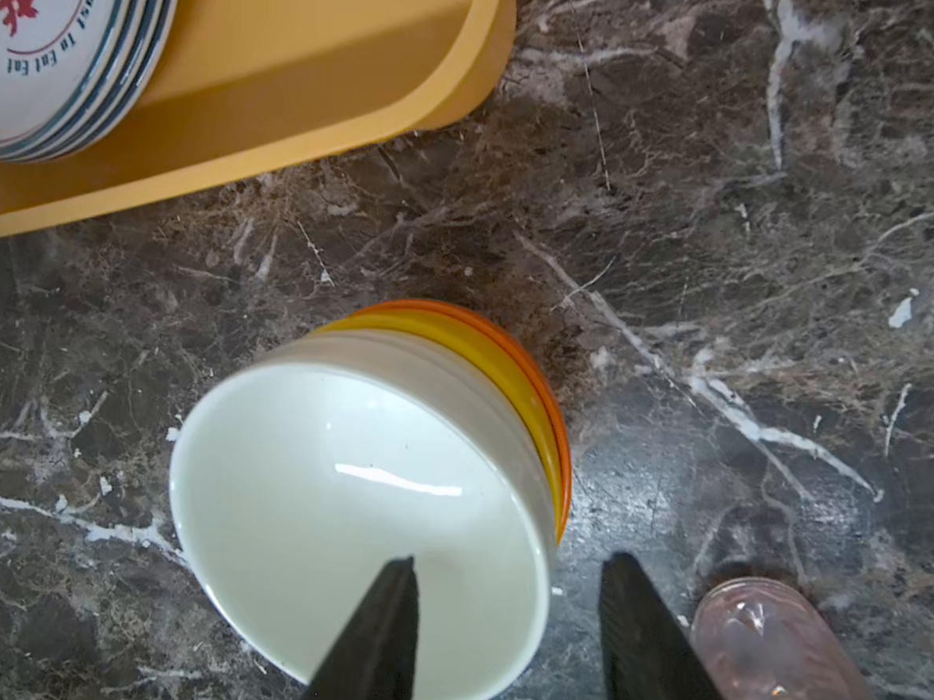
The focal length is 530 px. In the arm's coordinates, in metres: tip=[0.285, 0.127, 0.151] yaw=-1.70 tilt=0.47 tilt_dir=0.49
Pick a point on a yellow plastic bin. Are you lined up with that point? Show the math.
Yellow plastic bin: at (345, 26)
Where the gripper would land: (597, 376)
Error right in the image ~ -0.113 m
Error up in the image ~ 0.144 m
Image right, in the arm's axes = (cos(yaw), sin(yaw)) = (cos(-1.70), sin(-1.70)) = (-0.129, -0.992)
Image up, in the arm's axes = (-sin(yaw), cos(yaw)) = (0.992, -0.129)
Move = error right * image right + error up * image up = -0.113 * (-0.129, -0.992) + 0.144 * (0.992, -0.129) = (0.157, 0.094) m
Target = tip + move = (0.285, 0.127) + (0.157, 0.094) = (0.442, 0.221) m
Length of the move = sqrt(0.157**2 + 0.094**2) = 0.183 m
Lined up (within 0.02 m)? 0.183 >= 0.02, so no
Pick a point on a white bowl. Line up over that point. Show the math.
White bowl: at (333, 505)
Where the gripper would land: (597, 376)
Error right in the image ~ -0.074 m
Error up in the image ~ -0.025 m
Image right, in the arm's axes = (cos(yaw), sin(yaw)) = (cos(-1.70), sin(-1.70)) = (-0.129, -0.992)
Image up, in the arm's axes = (-sin(yaw), cos(yaw)) = (0.992, -0.129)
Move = error right * image right + error up * image up = -0.074 * (-0.129, -0.992) + (-0.025) * (0.992, -0.129) = (-0.015, 0.077) m
Target = tip + move = (0.285, 0.127) + (-0.015, 0.077) = (0.270, 0.204) m
Length of the move = sqrt((-0.015)**2 + 0.077**2) = 0.078 m
Lined up before the move (within 0.02 m)? 0.078 >= 0.02, so no
